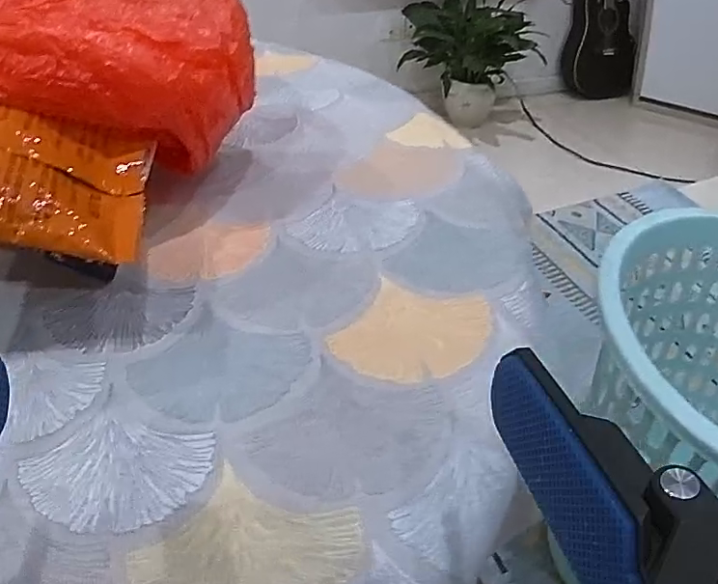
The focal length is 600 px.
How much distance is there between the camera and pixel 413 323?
19.2cm

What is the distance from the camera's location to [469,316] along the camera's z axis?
0.196 metres

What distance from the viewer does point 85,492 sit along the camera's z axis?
0.137m

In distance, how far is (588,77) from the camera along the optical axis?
2322 millimetres

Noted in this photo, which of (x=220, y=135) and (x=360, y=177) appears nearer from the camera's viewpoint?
(x=220, y=135)

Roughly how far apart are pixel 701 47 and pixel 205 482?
2676mm

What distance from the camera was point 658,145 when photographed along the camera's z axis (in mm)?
2038

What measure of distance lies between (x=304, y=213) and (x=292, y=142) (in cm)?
6.6

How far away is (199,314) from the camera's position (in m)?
0.193

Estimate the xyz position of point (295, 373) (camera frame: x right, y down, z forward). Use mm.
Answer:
(-18, 24, 175)

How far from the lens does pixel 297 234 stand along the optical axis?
0.230 meters

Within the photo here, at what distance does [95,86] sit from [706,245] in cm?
43.3

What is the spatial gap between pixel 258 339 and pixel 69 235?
2.61 inches

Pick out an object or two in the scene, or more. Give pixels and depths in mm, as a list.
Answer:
- orange plastic bag (71, 41): 168 mm

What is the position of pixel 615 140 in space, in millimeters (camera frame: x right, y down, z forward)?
(982, -523, 2044)

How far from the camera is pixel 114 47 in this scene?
0.571ft

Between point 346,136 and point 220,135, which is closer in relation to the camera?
point 220,135

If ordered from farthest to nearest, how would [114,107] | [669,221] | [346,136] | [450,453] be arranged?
[669,221] → [346,136] → [114,107] → [450,453]
